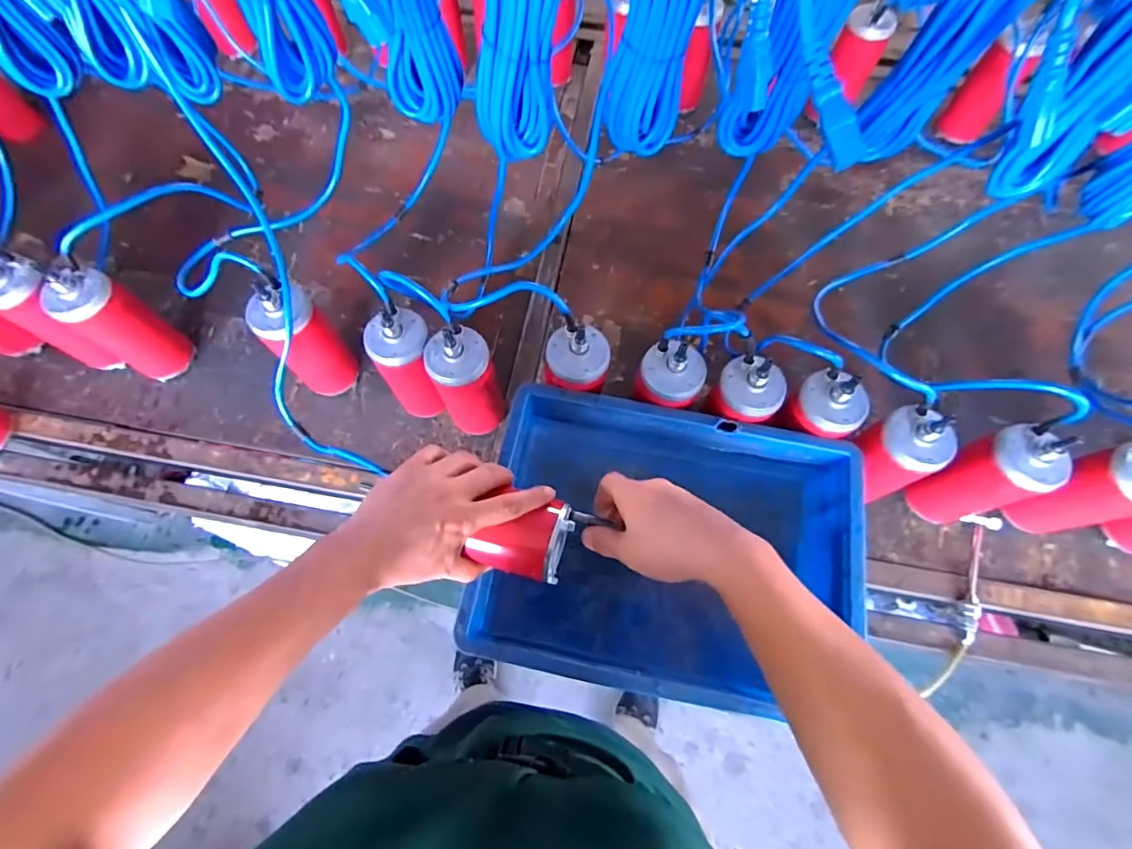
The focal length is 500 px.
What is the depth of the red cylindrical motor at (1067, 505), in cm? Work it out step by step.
Endpoints: (1001, 511), (1131, 479)
Real size ≈ 16.1 cm
Size in pixels = √((1131 - 1001)² + (511 - 479)²) = 134 px
Distance = focal length · real size / size in pixels = 500 · 16.1 / 134 = 60.1 cm
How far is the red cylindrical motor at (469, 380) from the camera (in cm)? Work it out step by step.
Endpoints: (442, 328), (493, 431)
Real size ≈ 14.9 cm
Size in pixels = √((493 - 442)² + (431 - 328)²) = 115 px
Distance = focal length · real size / size in pixels = 500 · 14.9 / 115 = 64.8 cm
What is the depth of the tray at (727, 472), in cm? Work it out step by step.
Endpoints: (499, 462), (865, 534)
Real size ≈ 43.7 cm
Size in pixels = √((865 - 499)² + (534 - 462)²) = 373 px
Distance = focal length · real size / size in pixels = 500 · 43.7 / 373 = 58.6 cm
